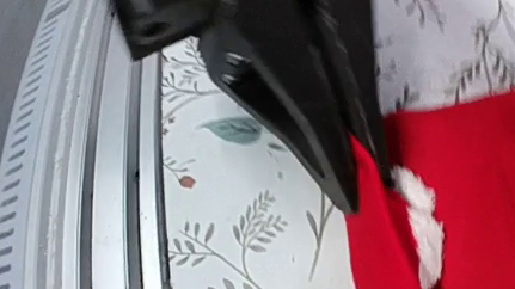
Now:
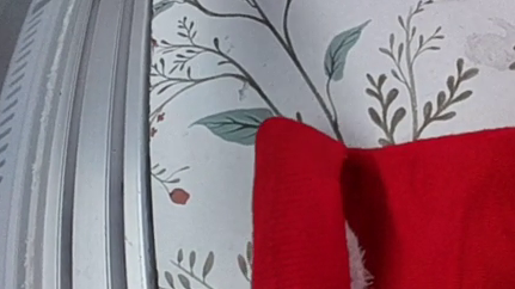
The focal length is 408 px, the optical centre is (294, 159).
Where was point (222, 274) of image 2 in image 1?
[221, 239]
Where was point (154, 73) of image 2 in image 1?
[165, 84]
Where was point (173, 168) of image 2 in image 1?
[182, 160]
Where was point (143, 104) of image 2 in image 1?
[156, 109]
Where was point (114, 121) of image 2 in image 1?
[130, 121]
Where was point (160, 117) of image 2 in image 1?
[171, 120]
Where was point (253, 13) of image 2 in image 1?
hidden
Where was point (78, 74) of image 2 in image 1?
[95, 80]
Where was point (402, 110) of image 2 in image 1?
hidden
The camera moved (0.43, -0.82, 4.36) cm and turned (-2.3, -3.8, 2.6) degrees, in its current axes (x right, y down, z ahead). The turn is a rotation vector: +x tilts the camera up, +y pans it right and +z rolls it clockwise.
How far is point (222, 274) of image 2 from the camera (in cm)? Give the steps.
Match in image 1: (221, 239)
Lens distortion: small
Corrected for the turn = (221, 239) rotated by (2.3, 3.8, -2.6) degrees = (252, 224)
Shift in y = 224 - 274 = -50 px
Pixels from centre = 224 - 159 = 65 px
Depth = (focal length × move down - pixels from centre × move ahead) / shift = (408 × (-0.82) - 65 × 4.36) / (-50) = (-334.56 - 283.4) / (-50) = -617.96 / (-50) = 12.4 cm
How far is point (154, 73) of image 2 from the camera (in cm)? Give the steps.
Match in image 1: (165, 84)
Lens distortion: too large to triangulate
Depth by eye ≈ 17.2 cm
